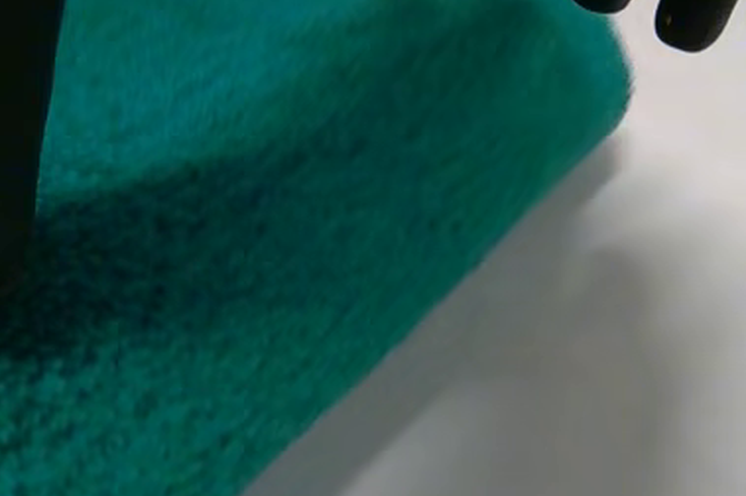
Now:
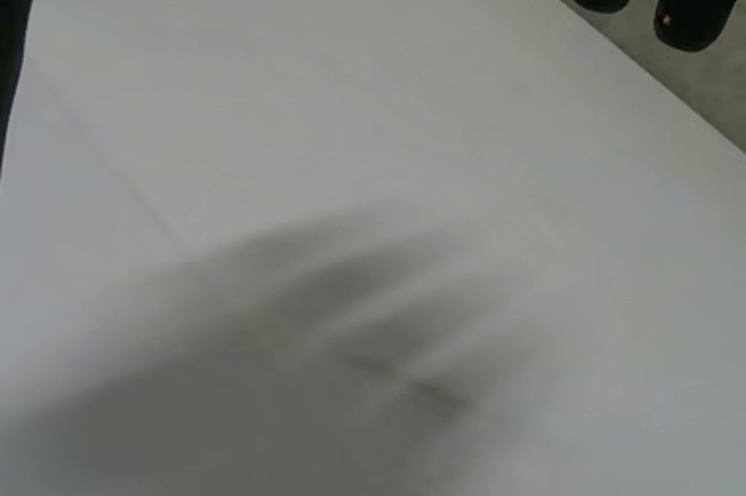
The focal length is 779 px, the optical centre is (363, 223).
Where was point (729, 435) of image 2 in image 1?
out of view
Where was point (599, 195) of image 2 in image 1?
out of view
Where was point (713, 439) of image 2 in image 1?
out of view
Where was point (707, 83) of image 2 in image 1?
out of view
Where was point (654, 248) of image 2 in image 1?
out of view
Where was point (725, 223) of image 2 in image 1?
out of view
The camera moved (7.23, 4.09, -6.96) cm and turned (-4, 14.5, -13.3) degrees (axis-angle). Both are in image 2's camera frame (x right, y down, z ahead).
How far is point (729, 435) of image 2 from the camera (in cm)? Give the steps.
In image 1: out of view, so can't triangulate
Depth by eye ≈ 29.7 cm
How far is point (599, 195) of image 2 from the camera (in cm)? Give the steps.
In image 1: out of view, so can't triangulate
Depth by eye ≈ 40.5 cm
